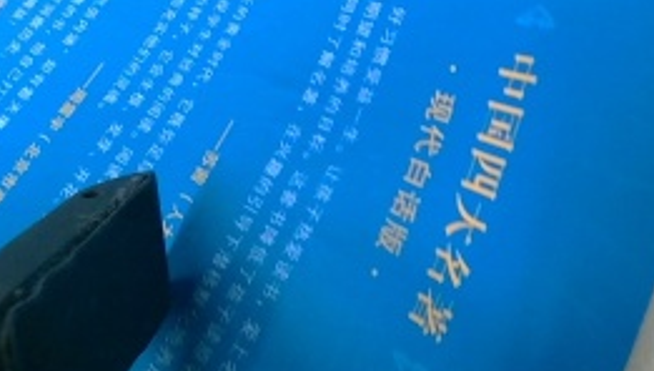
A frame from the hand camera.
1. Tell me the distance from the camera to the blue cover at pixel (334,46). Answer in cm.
14 cm
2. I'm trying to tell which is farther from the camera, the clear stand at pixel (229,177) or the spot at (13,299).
no clear stand in this image
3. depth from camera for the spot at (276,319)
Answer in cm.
10 cm
